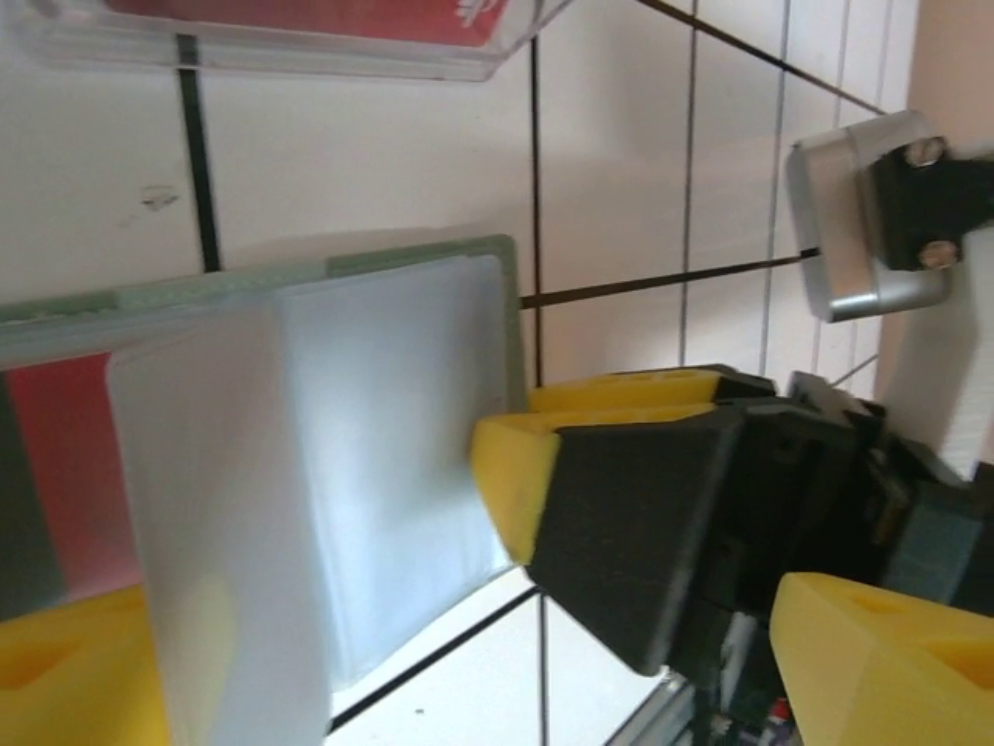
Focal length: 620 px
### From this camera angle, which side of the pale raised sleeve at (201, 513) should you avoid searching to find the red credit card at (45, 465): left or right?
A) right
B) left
A

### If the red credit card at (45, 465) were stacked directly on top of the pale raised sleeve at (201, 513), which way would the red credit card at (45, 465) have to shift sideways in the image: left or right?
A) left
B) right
B

